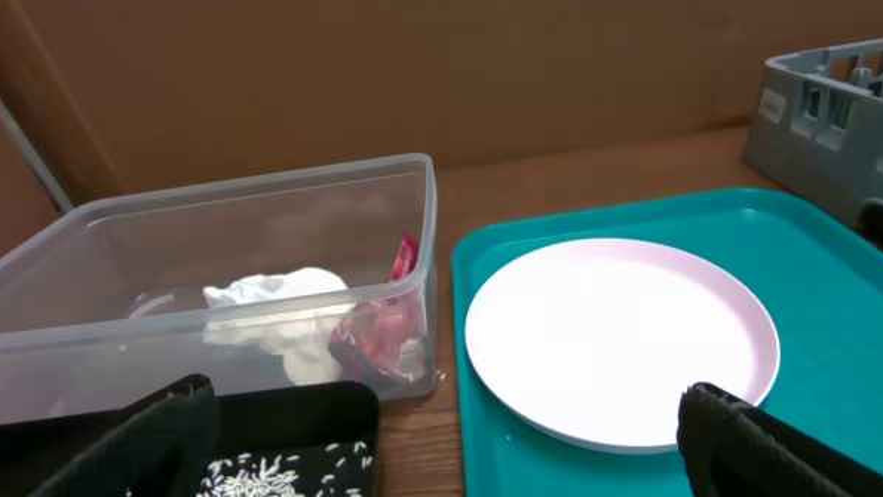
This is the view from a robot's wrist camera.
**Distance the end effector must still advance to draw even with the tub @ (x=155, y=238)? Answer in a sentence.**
The approach depth from the fingertips to the tub is about 12.2 inches.

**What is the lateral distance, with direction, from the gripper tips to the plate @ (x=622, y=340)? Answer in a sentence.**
The side offset from the fingertips to the plate works out to 4.4 inches right.

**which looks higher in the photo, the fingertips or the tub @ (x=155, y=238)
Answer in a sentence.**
In the photo, the tub @ (x=155, y=238) appears higher than the fingertips.

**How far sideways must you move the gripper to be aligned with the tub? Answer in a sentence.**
The lateral offset of the tub from the gripper fingertips is 10.4 inches left.

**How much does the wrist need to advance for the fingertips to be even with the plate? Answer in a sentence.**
The remaining forward travel before the fingers are even with the plate is 7.1 inches.

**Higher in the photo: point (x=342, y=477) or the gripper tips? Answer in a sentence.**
The gripper tips are higher in the photo.

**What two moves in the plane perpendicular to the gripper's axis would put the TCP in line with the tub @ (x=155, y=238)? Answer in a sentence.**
In the gripper frame, pointing the fingers straight at the tub @ (x=155, y=238) calls for a shift of 10.4 inches left and 4.8 inches down.

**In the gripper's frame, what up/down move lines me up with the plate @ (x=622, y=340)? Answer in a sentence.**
The TCP, moving up or down in the tool frame to center on the plate @ (x=622, y=340), needs to go 5.1 inches down.

